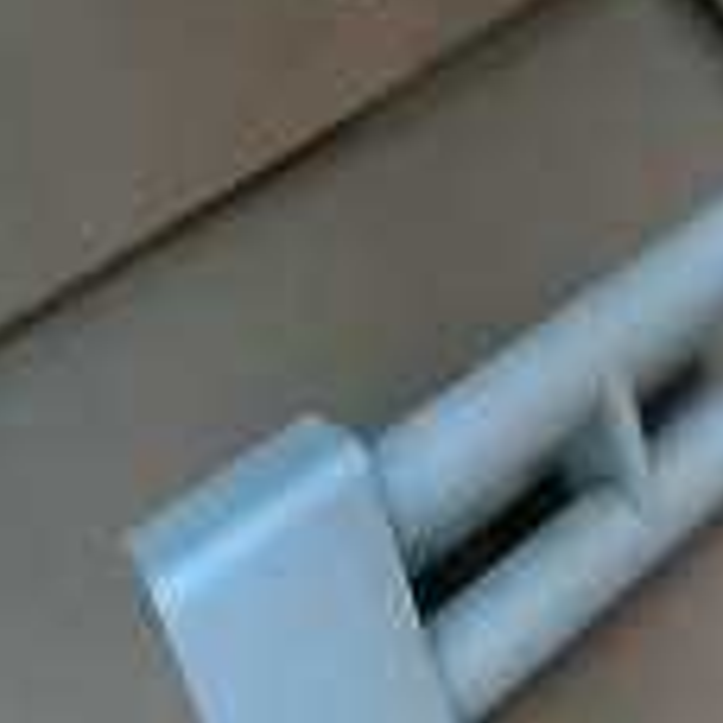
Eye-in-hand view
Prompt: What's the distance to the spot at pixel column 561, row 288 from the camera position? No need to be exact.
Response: 27 cm.

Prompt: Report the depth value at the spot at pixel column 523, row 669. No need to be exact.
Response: 20 cm.

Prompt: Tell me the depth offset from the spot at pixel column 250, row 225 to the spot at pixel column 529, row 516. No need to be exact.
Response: -4 cm.

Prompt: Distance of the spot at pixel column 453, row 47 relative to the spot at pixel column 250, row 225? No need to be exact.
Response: 7 cm.

